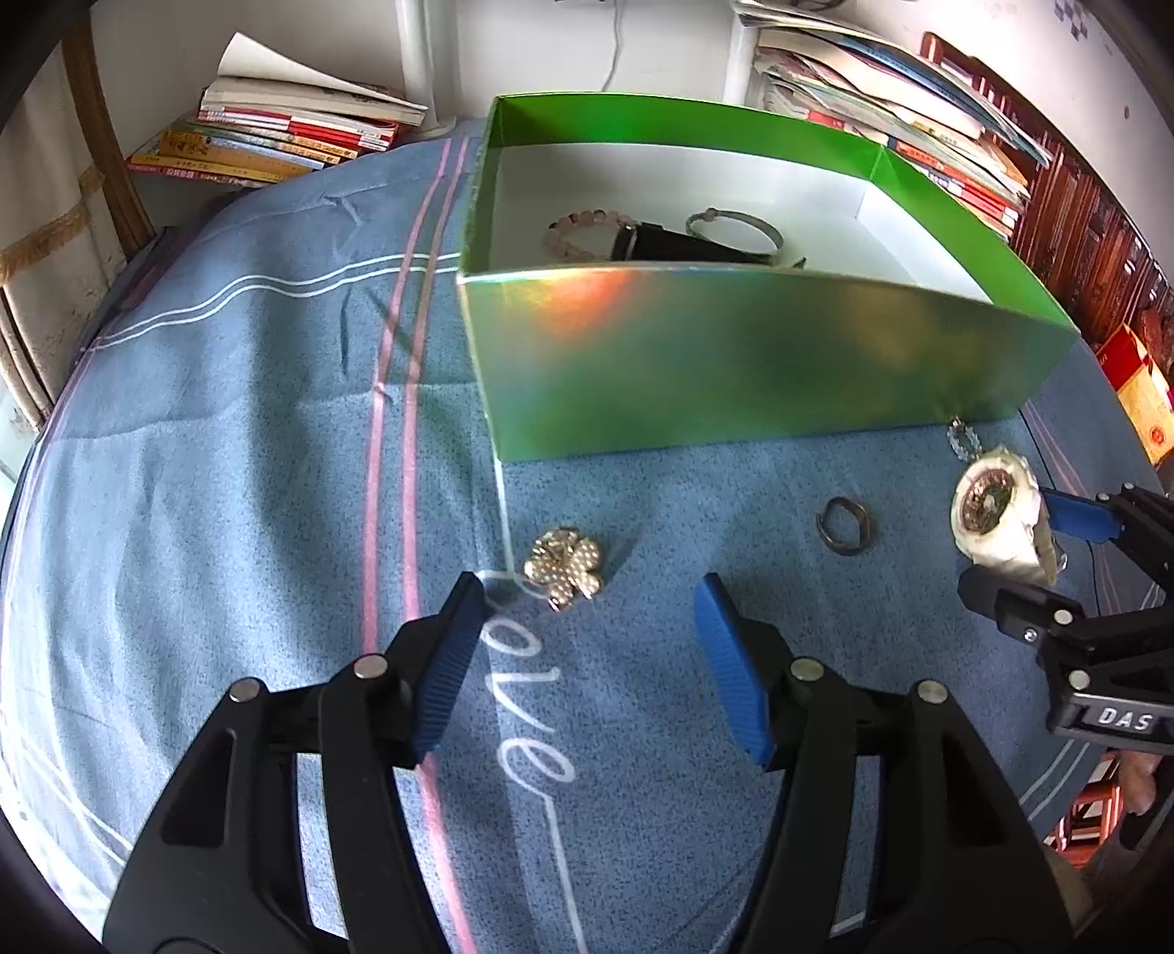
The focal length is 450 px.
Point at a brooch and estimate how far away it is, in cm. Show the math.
Position in the image: (563, 569)
Edge pixels: (533, 544), (599, 592)
Span in pixels = sqrt((599 - 533)^2 + (592 - 544)^2) = 82 px
True span ≈ 2.4 cm
Depth = focal length * true span / span in pixels = 450 * 2.4 / 82 = 13.2 cm
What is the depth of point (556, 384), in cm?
11.7
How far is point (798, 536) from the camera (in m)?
0.14
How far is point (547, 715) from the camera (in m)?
0.11
